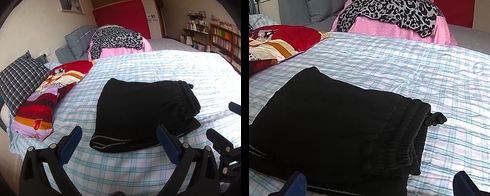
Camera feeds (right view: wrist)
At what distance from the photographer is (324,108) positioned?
0.285 meters

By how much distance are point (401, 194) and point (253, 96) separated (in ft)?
1.417

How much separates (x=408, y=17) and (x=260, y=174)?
1038 millimetres

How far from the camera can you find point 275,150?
0.220 meters

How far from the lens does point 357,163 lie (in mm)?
212

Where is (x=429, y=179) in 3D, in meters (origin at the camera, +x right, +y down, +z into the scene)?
(0.085, 0.113, 0.227)

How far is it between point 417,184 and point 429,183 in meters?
0.017

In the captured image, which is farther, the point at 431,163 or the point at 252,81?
the point at 252,81

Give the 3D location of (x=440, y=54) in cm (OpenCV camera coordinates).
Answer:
(25.2, -16.1, 60.9)

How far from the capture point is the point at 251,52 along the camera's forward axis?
492 mm

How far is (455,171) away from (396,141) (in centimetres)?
10.8

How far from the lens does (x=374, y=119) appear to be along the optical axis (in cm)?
25.9

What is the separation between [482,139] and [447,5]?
132.44 inches

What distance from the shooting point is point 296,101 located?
304 millimetres

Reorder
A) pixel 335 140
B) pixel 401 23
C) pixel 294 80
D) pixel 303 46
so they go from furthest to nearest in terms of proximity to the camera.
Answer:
pixel 401 23, pixel 303 46, pixel 294 80, pixel 335 140

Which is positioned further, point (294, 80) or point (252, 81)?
point (252, 81)

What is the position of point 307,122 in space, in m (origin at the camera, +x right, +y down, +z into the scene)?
(-0.093, 0.035, 0.259)

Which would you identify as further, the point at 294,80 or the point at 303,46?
the point at 303,46

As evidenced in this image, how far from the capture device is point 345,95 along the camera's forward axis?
1.028 feet

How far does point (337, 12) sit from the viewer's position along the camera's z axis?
1.578 m

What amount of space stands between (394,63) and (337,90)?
0.305 metres

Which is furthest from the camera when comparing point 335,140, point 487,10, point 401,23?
point 487,10

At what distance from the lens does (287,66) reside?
1.855 feet
